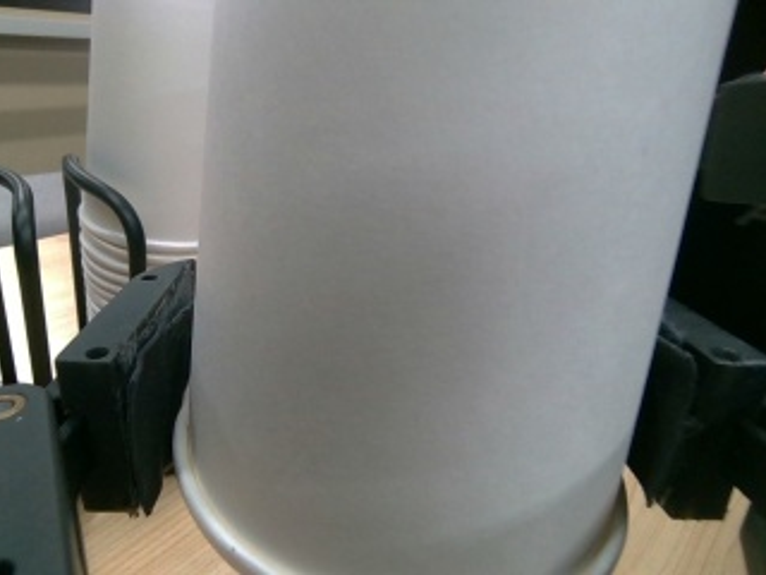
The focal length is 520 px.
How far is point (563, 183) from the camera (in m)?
0.051
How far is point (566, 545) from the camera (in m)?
0.068
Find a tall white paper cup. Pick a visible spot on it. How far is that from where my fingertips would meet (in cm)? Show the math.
Where the fingertips would meet: at (372, 296), depth ≈ 11.2 cm
Tall white paper cup: at (453, 140), depth ≈ 5.0 cm
Forward = object depth - fingertip depth = 5.0 - 11.2 = -6.2 cm
Right of the fingertips ≈ 0.2 cm
Down from the fingertips ≈ -1.6 cm
Straight-line distance = √(forward² + right² + down²) = √((-6.2)² + 0.2² + (-1.6)²) = 6.4 cm
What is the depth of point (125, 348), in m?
0.072
